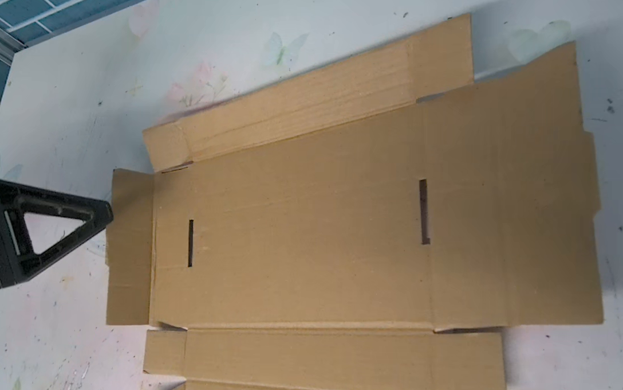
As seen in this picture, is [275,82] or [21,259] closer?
[21,259]

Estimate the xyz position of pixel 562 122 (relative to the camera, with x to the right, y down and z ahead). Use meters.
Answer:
(0.135, -0.034, 0.238)

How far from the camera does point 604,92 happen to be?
25.7 centimetres

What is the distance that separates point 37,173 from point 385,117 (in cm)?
46.6

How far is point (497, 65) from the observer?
289 mm

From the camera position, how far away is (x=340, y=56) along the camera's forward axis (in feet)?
1.137

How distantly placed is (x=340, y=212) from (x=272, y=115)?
9.9 centimetres

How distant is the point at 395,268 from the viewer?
10.17 inches

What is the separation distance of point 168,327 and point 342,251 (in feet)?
0.563

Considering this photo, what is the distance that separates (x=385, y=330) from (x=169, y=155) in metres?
0.247

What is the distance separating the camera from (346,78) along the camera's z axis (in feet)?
1.002

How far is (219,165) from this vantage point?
34.3 centimetres

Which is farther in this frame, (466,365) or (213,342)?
(213,342)

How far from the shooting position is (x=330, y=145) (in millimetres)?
308

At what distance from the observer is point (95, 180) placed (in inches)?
17.14

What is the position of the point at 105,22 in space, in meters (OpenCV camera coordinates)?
(-0.278, -0.211, 0.534)

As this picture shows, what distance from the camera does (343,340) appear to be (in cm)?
25.8

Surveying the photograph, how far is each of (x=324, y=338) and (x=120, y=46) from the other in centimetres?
43.5

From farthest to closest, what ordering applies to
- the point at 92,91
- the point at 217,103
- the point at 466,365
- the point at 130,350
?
the point at 92,91
the point at 217,103
the point at 130,350
the point at 466,365

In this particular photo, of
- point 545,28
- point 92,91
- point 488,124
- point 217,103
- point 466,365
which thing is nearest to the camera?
point 466,365

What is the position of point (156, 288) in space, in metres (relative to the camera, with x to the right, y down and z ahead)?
(-0.141, 0.080, 0.331)

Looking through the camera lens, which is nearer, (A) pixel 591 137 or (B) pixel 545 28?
(A) pixel 591 137

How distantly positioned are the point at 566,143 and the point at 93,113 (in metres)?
0.484
